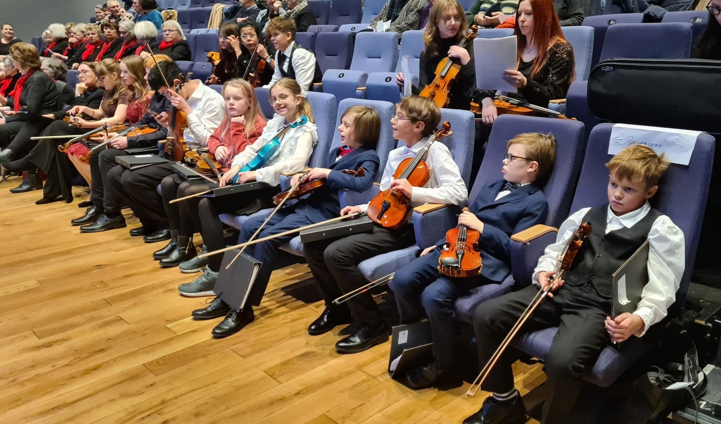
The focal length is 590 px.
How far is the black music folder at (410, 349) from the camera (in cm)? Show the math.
Opposite edges: (404, 324), (404, 377)
Real size ≈ 19.0 cm
Size in pixels = 377 - 324 = 53 px
Distance from the camera = focal length · real size / size in pixels = 590 · 19.0 / 53 = 211.5 cm
